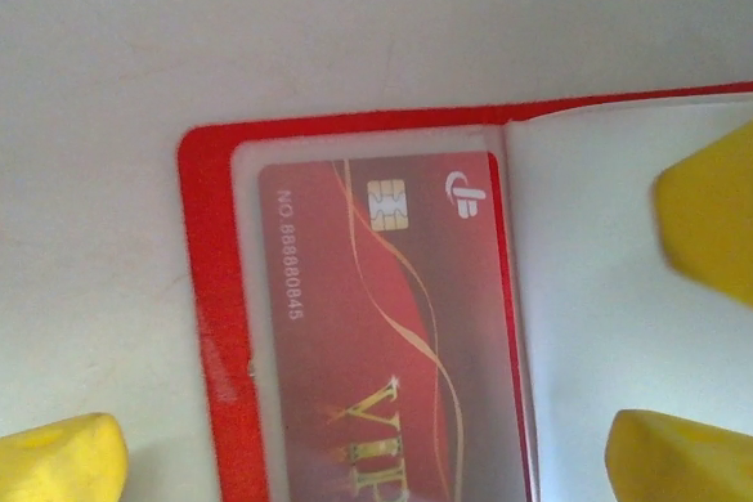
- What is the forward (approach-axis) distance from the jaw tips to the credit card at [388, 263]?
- about 3.7 centimetres
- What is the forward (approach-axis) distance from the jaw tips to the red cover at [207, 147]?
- about 4.4 centimetres
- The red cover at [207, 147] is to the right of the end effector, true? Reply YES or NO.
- NO
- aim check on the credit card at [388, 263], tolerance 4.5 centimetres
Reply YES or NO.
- YES
